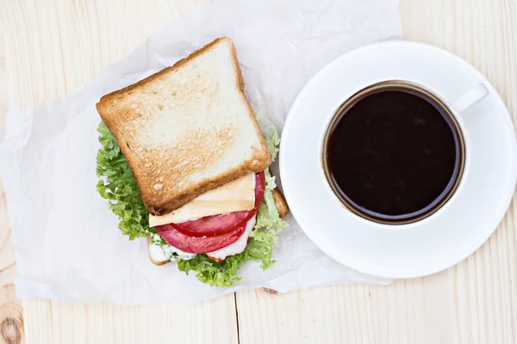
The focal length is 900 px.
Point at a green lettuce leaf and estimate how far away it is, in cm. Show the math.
Position in the image: (138, 213)
Endpoints: (96, 172), (276, 241)
Size in pixels = √((276 - 96)² + (241 - 172)²) = 193 px
Physical size ≈ 12.8 cm
Distance from the camera = focal length · physical size / size in pixels = 900 · 12.8 / 193 = 59.7 cm
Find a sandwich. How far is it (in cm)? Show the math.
Position in the image: (193, 166)
Endpoints: (165, 68), (227, 285)
Size in pixels = √((227 - 165)² + (285 - 68)²) = 226 px
Physical size ≈ 14.9 cm
Distance from the camera = focal length · physical size / size in pixels = 900 · 14.9 / 226 = 59.3 cm
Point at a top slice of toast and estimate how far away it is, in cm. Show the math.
Position in the image: (186, 128)
Endpoints: (138, 185), (238, 64)
Size in pixels = √((238 - 138)² + (185 - 64)²) = 157 px
Physical size ≈ 10.4 cm
Distance from the camera = focal length · physical size / size in pixels = 900 · 10.4 / 157 = 59.6 cm
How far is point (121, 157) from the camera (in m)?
0.608
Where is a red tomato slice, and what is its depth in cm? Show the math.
Position in the image: (223, 219)
Endpoints: (172, 245), (263, 195)
Size in pixels = √((263 - 172)² + (245 - 195)²) = 104 px
Physical size ≈ 6.8 cm
Distance from the camera = focal length · physical size / size in pixels = 900 · 6.8 / 104 = 58.8 cm
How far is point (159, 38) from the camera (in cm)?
61.2
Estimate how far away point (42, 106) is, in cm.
62.5
